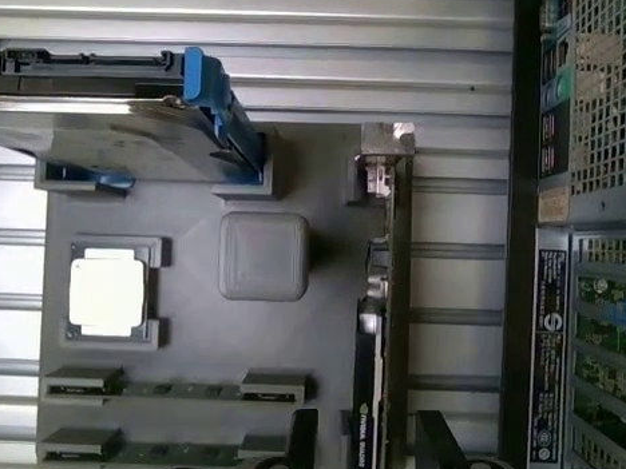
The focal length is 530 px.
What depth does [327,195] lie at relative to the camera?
1.011 ft

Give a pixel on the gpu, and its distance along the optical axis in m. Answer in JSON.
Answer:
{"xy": [379, 326], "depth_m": 0.233}

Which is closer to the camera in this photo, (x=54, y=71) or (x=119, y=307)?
(x=54, y=71)

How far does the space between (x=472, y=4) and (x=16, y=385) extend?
0.36 m

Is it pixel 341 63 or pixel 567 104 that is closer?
pixel 567 104

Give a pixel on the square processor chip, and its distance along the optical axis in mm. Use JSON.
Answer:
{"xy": [110, 291], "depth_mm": 296}

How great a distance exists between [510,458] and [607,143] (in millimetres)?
181

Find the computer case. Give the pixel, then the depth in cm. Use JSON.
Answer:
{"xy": [623, 231], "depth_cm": 21.1}

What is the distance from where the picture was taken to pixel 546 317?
28.9 cm

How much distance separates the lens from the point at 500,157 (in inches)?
12.19

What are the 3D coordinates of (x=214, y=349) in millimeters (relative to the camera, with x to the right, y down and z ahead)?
(-57, 66, 307)

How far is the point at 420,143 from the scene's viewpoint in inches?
12.30

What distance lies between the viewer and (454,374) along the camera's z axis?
0.31 metres

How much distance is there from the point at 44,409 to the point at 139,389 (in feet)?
0.21

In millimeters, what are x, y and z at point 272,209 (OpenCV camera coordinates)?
(-24, -15, 310)

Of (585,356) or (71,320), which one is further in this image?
(71,320)

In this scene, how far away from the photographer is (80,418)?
12.04 inches

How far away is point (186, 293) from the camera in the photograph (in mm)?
308

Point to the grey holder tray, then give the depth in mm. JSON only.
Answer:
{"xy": [195, 338], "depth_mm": 308}

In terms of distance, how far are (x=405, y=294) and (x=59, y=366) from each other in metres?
0.20

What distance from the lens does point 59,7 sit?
32.7cm
